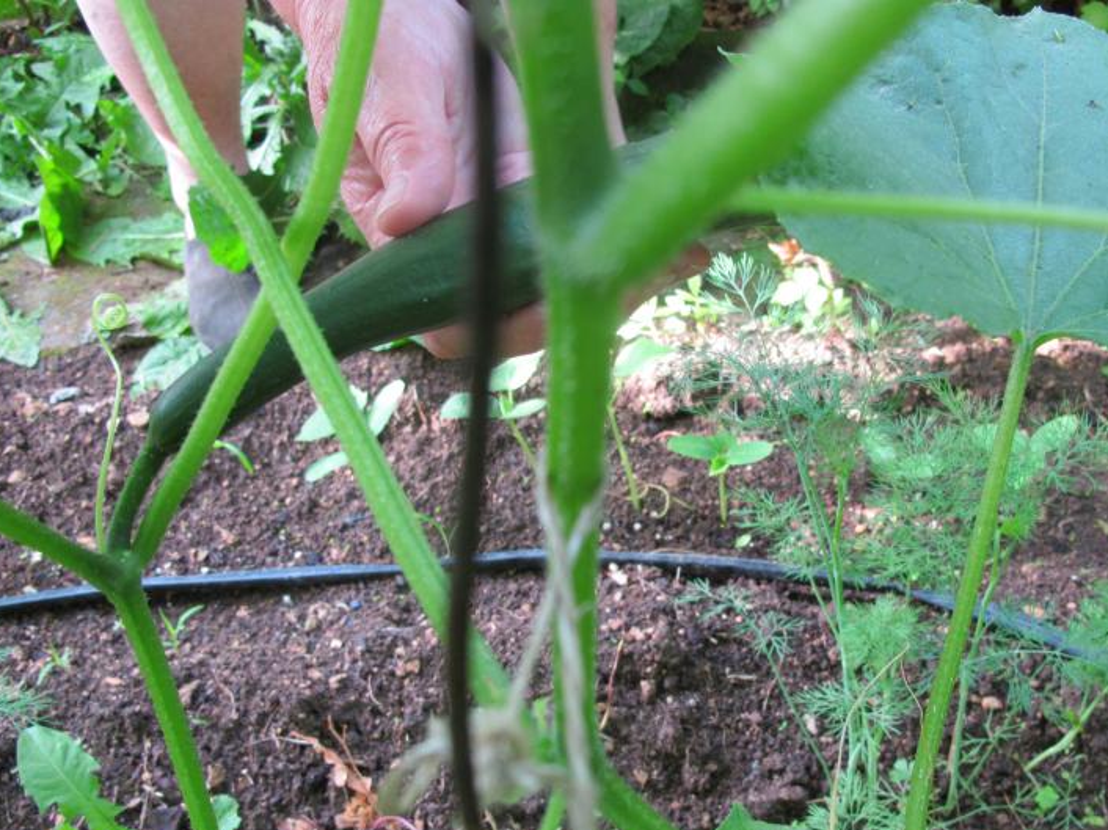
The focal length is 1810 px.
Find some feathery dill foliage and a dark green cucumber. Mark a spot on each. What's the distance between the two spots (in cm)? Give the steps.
Feathery dill foliage: at (907, 549), depth ≈ 85.9 cm
Dark green cucumber: at (371, 308), depth ≈ 72.8 cm
Gap in the image plane ≈ 25.6 cm
Depth gap = 85.9 − 72.8 = 13.1 cm
Total distance = √(gap in the image plane² + depth gap²) = √(25.6² + 13.1²) = 28.8 cm
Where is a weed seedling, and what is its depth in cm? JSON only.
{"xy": [620, 374], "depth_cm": 104.5}
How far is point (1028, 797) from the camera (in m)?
0.867
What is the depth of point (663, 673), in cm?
92.4
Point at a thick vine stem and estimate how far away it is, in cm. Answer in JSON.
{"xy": [185, 768], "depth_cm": 61.9}
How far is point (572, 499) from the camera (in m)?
0.417
